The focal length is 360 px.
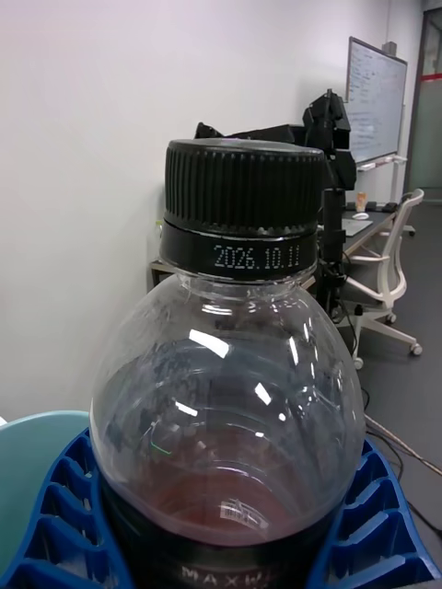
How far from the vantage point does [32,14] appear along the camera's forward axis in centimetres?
119.5

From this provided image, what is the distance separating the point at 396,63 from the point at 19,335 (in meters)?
4.069

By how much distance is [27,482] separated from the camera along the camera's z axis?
12.27 inches

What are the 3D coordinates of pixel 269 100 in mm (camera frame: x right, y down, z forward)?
(344, -1297, 2364)

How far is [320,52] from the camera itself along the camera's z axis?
279.8 centimetres

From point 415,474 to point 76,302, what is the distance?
154.0 centimetres

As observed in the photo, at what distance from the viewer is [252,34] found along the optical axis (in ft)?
6.901

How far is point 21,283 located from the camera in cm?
134.4

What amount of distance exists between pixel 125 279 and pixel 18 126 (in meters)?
0.751

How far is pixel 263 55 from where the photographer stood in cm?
222.1

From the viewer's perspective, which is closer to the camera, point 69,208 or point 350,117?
point 69,208

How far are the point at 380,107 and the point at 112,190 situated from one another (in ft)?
9.762

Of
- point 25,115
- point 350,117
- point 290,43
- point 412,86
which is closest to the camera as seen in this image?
point 25,115

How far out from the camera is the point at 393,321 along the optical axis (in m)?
2.481

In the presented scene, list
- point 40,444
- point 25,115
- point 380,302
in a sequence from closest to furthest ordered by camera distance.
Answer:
point 40,444 < point 25,115 < point 380,302

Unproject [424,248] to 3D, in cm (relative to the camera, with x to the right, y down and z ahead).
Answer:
(219.9, -51.7, 381.4)

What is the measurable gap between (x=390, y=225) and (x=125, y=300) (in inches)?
67.00

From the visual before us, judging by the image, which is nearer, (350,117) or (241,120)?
(241,120)

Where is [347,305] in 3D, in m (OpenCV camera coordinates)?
(0.830, 0.048, 2.300)

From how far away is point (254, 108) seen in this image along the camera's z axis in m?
2.251

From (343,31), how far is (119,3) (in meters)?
2.431

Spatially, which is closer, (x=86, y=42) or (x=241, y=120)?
(x=86, y=42)

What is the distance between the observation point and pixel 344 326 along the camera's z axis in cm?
238.1
